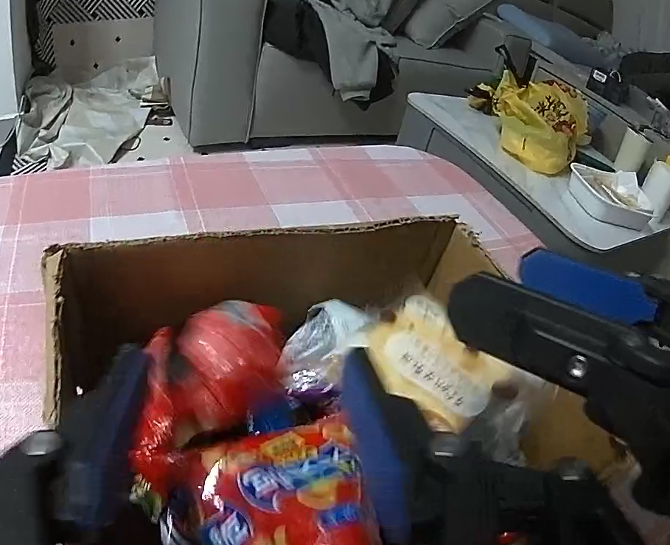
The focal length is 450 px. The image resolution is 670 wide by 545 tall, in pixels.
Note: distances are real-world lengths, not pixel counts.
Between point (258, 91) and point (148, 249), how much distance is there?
4.407 ft

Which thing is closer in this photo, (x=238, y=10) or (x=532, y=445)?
(x=532, y=445)

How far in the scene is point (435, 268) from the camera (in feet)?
0.984

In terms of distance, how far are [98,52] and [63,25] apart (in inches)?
10.09

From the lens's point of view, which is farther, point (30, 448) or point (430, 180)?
point (430, 180)

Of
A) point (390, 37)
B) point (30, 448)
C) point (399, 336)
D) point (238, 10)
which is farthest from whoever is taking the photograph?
point (390, 37)

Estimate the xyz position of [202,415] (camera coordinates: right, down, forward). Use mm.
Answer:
(-54, 62, 182)

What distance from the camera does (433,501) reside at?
0.234ft

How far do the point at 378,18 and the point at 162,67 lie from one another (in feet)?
3.281

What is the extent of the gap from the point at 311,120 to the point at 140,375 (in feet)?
5.170

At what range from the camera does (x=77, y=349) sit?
0.615 ft

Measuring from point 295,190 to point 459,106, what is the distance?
3.320ft

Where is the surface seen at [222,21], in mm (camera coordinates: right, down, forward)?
(-313, -755, 1185)

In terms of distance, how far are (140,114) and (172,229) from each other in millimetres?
1520

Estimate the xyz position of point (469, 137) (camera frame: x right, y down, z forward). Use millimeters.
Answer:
(346, -326, 1074)

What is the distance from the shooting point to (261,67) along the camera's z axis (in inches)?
53.22

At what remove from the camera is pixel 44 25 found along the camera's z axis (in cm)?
171.0

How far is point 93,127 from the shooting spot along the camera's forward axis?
145.3 cm

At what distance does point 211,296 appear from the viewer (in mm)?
236

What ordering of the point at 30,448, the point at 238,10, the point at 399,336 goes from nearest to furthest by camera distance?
1. the point at 30,448
2. the point at 399,336
3. the point at 238,10

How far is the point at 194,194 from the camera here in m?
0.423

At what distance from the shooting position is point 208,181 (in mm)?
444

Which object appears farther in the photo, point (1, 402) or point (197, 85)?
point (197, 85)
